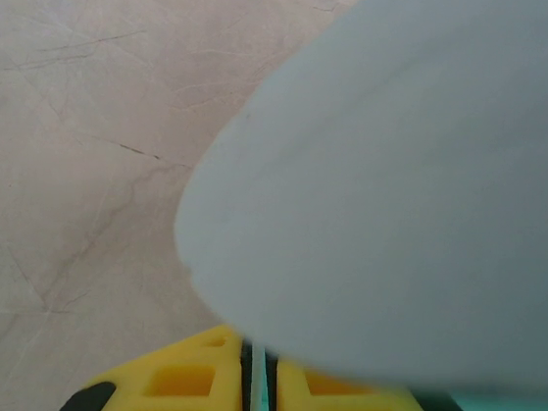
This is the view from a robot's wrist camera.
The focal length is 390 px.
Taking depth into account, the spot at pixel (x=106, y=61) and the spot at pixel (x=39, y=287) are 10 cm apart.
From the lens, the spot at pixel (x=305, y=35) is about 19 cm away.
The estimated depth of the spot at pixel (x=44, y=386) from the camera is 13 cm.
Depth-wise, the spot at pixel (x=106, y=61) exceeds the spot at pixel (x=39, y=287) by 3 cm.
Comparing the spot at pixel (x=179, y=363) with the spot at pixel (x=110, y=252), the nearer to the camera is the spot at pixel (x=179, y=363).
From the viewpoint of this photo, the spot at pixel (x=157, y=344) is 14 cm away.
